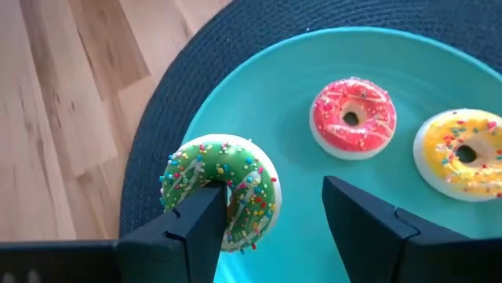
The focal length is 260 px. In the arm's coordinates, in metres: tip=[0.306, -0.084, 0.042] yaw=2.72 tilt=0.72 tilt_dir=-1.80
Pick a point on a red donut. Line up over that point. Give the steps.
Red donut: pixel (354, 118)
Where the gripper would land: (280, 185)
Gap right in the image ≈ 0.044 m
Gap up in the image ≈ 0.049 m
Image right, in the arm's axes = (cos(yaw), sin(yaw)) = (cos(2.72), sin(2.72)) = (-0.912, 0.409)
Image up, in the arm's axes = (-sin(yaw), cos(yaw)) = (-0.409, -0.912)
Move = gap right * image right + gap up * image up = 0.044 * (-0.912, 0.409) + 0.049 * (-0.409, -0.912) = (-0.060, -0.027) m
Target = tip + move = (0.306, -0.084) + (-0.060, -0.027) = (0.246, -0.111) m
Distance to move = sqrt((-0.060)^2 + (-0.027)^2) = 0.066 m
Lined up before the move (within 0.02 m)? 0.066 >= 0.02, so no
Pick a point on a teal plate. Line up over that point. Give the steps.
Teal plate: pixel (299, 71)
Where the gripper would land: (280, 185)
Gap right in the image ≈ 0.012 m
Gap up in the image ≈ 0.082 m
Image right, in the arm's axes = (cos(yaw), sin(yaw)) = (cos(2.72), sin(2.72)) = (-0.912, 0.409)
Image up, in the arm's axes = (-sin(yaw), cos(yaw)) = (-0.409, -0.912)
Move = gap right * image right + gap up * image up = 0.012 * (-0.912, 0.409) + 0.082 * (-0.409, -0.912) = (-0.044, -0.070) m
Target = tip + move = (0.306, -0.084) + (-0.044, -0.070) = (0.262, -0.154) m
Distance to move = sqrt((-0.044)^2 + (-0.070)^2) = 0.083 m
Lined up before the move (within 0.02 m)? 0.083 >= 0.02, so no
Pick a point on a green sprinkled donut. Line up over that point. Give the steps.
Green sprinkled donut: pixel (251, 177)
Where the gripper would land: (280, 185)
Gap right in the image ≈ -0.010 m
Gap up in the image ≈ 0.001 m
Image right, in the arm's axes = (cos(yaw), sin(yaw)) = (cos(2.72), sin(2.72)) = (-0.912, 0.409)
Image up, in the arm's axes = (-sin(yaw), cos(yaw)) = (-0.409, -0.912)
Move = gap right * image right + gap up * image up = -0.010 * (-0.912, 0.409) + 0.001 * (-0.409, -0.912) = (0.009, -0.005) m
Target = tip + move = (0.306, -0.084) + (0.009, -0.005) = (0.315, -0.089) m
Distance to move = sqrt(0.009^2 + (-0.005)^2) = 0.010 m
Lined up before the move (within 0.02 m)? 0.010 < 0.02, so yes
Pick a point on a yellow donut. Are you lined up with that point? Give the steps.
Yellow donut: pixel (465, 153)
Where the gripper would land: (280, 185)
Gap right in the image ≈ 0.103 m
Gap up in the image ≈ 0.024 m
Image right, in the arm's axes = (cos(yaw), sin(yaw)) = (cos(2.72), sin(2.72)) = (-0.912, 0.409)
Image up, in the arm's axes = (-sin(yaw), cos(yaw)) = (-0.409, -0.912)
Move = gap right * image right + gap up * image up = 0.103 * (-0.912, 0.409) + 0.024 * (-0.409, -0.912) = (-0.104, 0.020) m
Target = tip + move = (0.306, -0.084) + (-0.104, 0.020) = (0.202, -0.064) m
Distance to move = sqrt((-0.104)^2 + 0.020^2) = 0.106 m
Lined up (within 0.02 m)? 0.106 >= 0.02, so no
